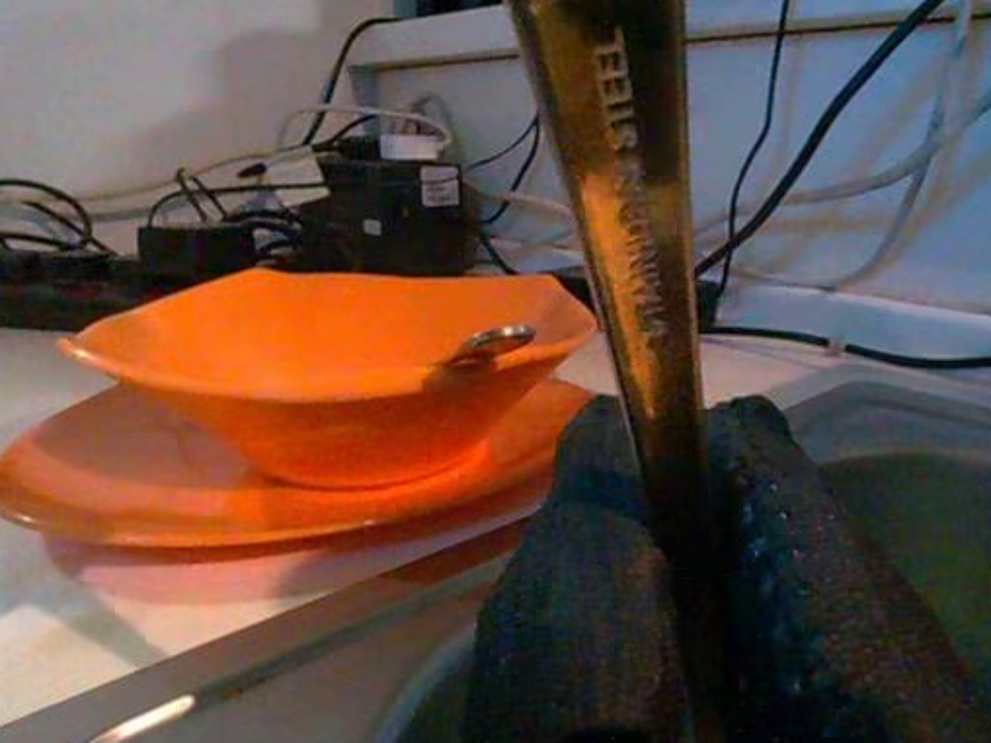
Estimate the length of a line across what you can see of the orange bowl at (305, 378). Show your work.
Actual size ≈ 13.3 cm
Edge pixels: (107, 374), (534, 383)
Size in pixels = sqrt((534 - 107)^2 + (383 - 374)^2) = 427 px
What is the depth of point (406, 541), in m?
0.251
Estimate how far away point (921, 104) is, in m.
0.437
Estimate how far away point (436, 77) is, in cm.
73.9
